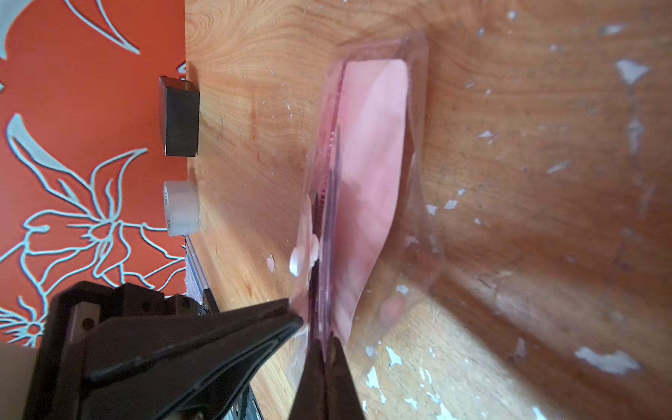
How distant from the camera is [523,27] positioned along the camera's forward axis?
0.079m

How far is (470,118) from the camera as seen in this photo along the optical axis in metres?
0.092

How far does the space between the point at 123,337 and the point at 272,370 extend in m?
0.188

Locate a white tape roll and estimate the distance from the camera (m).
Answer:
(181,209), 0.426 m

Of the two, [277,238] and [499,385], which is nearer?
[499,385]

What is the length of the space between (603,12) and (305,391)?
12.1cm

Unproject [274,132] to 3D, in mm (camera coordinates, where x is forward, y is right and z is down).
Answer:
(205, -51, -60)

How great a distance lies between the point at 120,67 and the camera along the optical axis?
1.374ft

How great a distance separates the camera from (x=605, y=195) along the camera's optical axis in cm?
6.9

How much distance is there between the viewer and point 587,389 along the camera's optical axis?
0.075 m

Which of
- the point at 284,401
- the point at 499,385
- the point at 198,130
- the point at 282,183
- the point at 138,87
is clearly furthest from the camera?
the point at 138,87

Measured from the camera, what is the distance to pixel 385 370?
13.3 centimetres

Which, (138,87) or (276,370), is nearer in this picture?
(276,370)

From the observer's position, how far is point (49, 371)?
3.39 inches

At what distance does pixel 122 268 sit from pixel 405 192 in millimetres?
667

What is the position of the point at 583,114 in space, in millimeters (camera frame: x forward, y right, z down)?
(71, 67, -24)

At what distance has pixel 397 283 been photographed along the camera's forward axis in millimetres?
123

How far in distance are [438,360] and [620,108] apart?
0.098 meters
